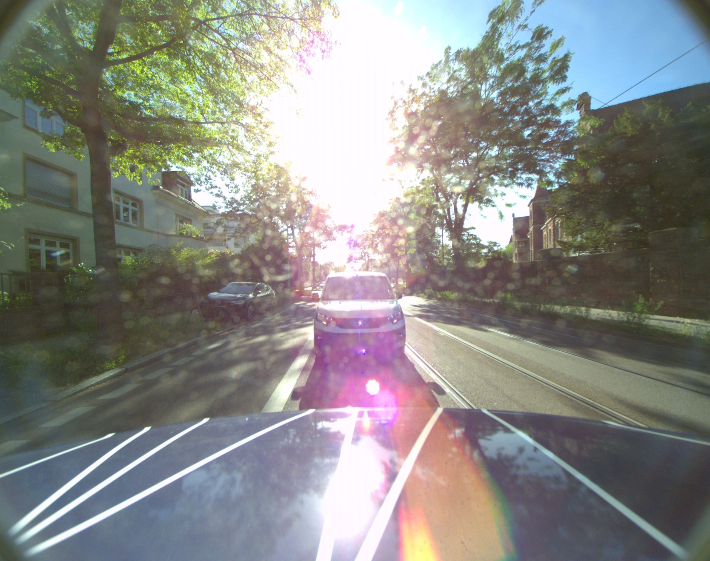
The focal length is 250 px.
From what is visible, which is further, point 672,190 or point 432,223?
point 432,223

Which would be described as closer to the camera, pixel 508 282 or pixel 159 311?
pixel 159 311

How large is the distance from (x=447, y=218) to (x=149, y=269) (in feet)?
51.3

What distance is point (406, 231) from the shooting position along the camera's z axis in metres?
23.8

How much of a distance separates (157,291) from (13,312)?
5606mm

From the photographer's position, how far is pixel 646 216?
1308cm

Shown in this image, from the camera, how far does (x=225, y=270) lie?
21.7 metres

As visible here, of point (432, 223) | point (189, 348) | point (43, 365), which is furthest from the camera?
point (432, 223)

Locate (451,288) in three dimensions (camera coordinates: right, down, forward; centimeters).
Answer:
(935, 54, 2448)

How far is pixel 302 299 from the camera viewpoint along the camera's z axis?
22.8 metres

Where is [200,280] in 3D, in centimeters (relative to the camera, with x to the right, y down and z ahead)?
(-882, -14, 1408)

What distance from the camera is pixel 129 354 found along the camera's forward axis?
5.29m

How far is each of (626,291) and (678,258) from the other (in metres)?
1.86

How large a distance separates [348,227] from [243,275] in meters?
17.2

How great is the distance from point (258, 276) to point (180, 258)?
9.98 meters

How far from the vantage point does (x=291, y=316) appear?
12.4 meters

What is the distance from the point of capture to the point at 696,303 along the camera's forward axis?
738 centimetres

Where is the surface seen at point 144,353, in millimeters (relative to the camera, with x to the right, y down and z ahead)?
(-4636, 1535, 5447)

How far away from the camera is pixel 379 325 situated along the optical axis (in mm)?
4286

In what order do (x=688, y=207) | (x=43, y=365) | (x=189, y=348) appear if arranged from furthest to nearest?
(x=688, y=207) → (x=189, y=348) → (x=43, y=365)

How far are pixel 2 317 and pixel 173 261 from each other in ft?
39.9

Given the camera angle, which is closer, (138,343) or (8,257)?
(138,343)

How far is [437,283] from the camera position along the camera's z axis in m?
28.2
